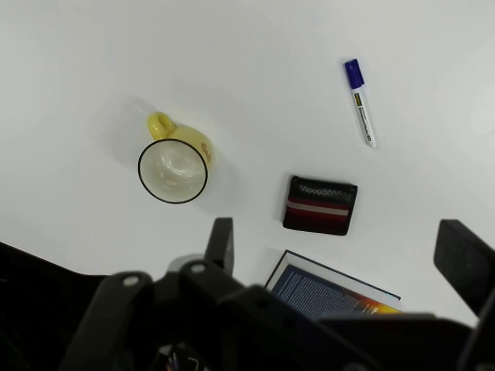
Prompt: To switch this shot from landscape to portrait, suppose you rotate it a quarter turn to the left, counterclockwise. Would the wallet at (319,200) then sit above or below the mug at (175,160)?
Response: above

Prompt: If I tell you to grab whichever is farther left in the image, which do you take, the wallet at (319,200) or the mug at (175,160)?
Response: the mug

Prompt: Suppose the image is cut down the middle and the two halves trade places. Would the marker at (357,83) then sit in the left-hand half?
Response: yes

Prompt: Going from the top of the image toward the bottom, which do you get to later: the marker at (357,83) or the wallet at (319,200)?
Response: the wallet

